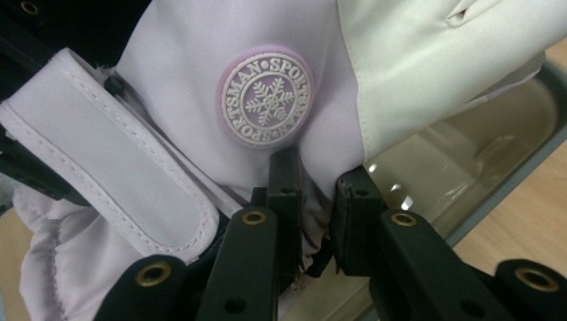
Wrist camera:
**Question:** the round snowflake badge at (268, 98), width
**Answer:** 2.4 centimeters

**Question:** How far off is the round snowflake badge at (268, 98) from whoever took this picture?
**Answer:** It's 7.8 centimeters away.

